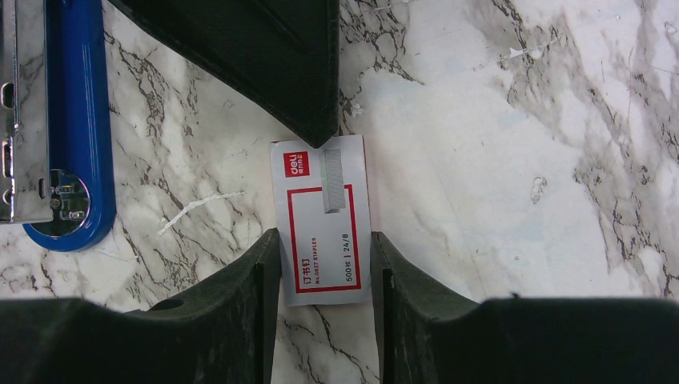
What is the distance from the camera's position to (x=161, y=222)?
0.154m

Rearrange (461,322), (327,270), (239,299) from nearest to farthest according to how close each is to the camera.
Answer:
(461,322)
(239,299)
(327,270)

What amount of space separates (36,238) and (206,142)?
0.082m

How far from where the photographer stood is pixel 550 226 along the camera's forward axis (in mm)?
154

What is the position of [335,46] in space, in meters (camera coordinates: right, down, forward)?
(-0.002, -0.047, 0.110)

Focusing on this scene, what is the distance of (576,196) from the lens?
154mm

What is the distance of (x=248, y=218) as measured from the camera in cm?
15.4

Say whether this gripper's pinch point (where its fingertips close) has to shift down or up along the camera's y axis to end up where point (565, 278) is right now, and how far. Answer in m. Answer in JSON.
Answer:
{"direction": "down", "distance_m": 0.019}

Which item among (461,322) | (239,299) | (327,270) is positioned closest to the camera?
(461,322)

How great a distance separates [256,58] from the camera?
10.8 centimetres

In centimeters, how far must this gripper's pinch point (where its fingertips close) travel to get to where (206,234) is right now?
5.5

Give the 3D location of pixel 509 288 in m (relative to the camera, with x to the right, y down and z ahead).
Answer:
(0.075, 0.042, 0.154)

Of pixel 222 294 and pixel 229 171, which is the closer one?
pixel 222 294

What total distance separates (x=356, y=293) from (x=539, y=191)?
9.3 cm

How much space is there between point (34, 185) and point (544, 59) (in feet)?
0.704

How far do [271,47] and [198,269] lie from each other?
0.101 metres

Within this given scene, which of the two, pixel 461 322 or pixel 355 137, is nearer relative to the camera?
pixel 461 322

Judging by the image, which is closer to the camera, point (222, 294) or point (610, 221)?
point (222, 294)

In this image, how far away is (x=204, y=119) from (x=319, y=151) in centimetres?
5.6

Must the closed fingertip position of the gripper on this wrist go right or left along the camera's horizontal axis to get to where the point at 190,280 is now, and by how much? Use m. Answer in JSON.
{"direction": "left", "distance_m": 0.062}

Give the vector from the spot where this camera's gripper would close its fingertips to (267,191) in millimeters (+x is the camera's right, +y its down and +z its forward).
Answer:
(-27, -20, 5)

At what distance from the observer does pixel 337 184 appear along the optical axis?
0.142 metres

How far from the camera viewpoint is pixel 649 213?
154 millimetres

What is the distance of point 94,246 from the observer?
154mm

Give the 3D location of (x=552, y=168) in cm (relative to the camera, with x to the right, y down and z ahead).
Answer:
(9.4, -1.1, 15.4)

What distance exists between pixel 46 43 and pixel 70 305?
0.511 ft

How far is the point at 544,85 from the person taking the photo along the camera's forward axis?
15.4 cm
